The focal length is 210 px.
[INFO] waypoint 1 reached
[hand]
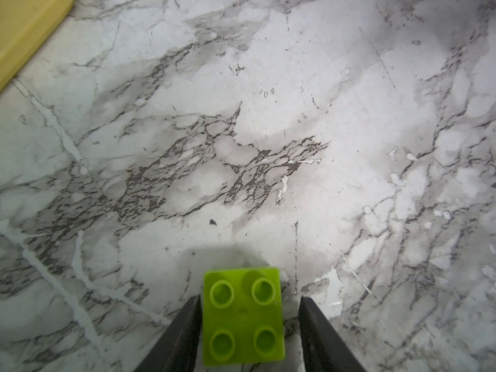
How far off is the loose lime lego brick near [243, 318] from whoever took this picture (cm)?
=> 7.8cm
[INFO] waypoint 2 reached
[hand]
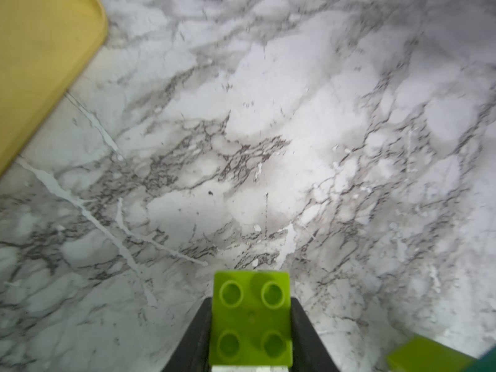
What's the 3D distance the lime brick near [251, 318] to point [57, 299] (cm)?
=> 12.9cm
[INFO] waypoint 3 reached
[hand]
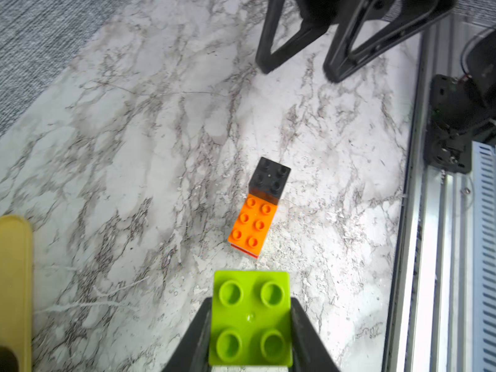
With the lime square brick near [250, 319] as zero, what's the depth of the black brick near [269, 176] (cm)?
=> 11.2cm
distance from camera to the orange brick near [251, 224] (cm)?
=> 19.5cm
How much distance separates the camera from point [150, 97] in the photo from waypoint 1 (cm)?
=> 11.2cm
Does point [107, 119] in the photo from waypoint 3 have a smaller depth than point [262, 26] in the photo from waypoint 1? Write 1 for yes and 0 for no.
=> 0
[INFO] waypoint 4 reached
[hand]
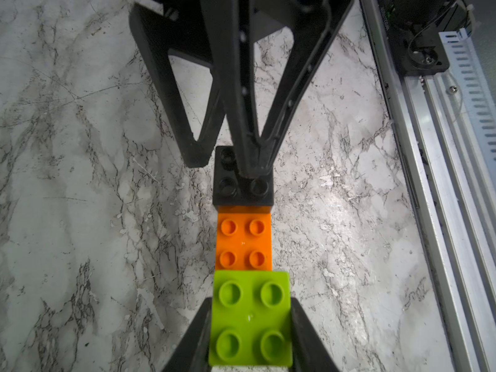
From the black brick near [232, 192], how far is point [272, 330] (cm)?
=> 5.6cm
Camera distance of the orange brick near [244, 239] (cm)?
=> 10.4cm
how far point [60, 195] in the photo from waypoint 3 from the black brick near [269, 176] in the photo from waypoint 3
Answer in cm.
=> 34.1cm
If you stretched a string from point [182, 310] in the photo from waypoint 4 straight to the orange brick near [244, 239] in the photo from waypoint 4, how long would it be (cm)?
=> 15.6cm
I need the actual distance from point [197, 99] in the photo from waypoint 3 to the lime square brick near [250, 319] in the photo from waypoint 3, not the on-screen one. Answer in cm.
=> 39.1cm
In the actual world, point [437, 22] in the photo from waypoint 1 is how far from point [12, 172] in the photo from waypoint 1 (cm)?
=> 26.3cm
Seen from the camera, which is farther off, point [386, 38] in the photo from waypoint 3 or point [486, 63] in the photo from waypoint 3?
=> point [486, 63] in the photo from waypoint 3
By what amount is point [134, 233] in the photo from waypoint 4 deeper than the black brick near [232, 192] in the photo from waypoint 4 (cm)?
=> 12.8cm
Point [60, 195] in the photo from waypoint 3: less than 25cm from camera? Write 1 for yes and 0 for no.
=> 0
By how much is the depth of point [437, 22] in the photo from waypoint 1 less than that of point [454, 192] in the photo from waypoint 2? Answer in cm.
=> 3.7cm
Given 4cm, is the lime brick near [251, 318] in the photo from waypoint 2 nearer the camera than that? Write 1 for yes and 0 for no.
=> 0
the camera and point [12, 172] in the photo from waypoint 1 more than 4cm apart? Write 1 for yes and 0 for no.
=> 1
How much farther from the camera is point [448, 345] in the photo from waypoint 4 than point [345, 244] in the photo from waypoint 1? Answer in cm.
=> 10.5cm
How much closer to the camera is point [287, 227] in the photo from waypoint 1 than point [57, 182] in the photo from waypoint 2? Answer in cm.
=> 4.1cm
